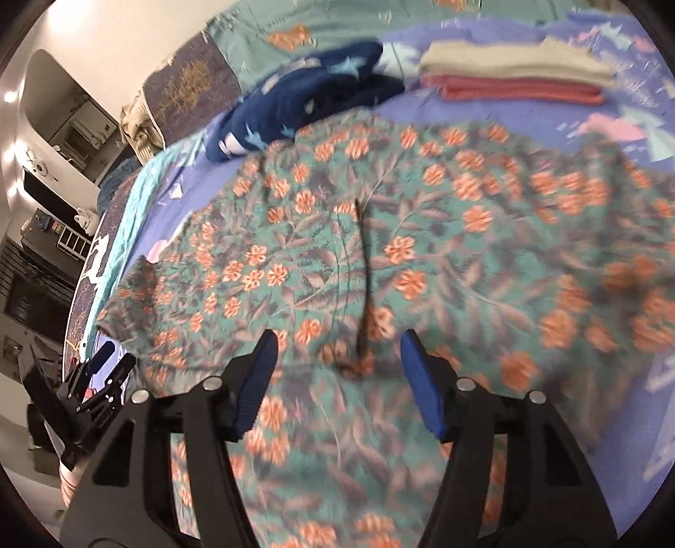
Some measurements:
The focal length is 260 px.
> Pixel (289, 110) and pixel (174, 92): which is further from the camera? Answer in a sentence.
My answer is pixel (174, 92).
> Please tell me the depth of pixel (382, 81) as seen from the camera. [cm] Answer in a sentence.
It's about 30.6 centimetres away.
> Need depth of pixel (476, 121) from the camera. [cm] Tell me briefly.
About 16.2 centimetres from the camera.
